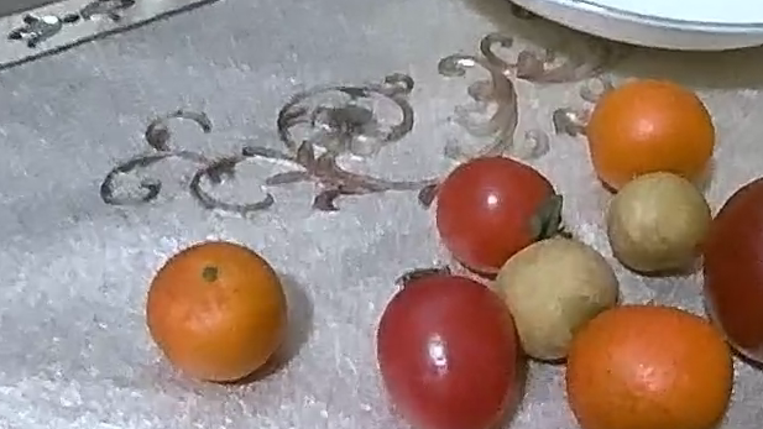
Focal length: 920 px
Question: If this photo were flipped left-to-right, would the orange at (213, 298) be to the left or right of the small red tomato at (447, 343)?
Answer: right

Question: After swapping the positions of the small red tomato at (447, 343) and the orange at (213, 298) in an editor, which side of the small red tomato at (447, 343) is the orange at (213, 298) on, left or right?
Answer: right

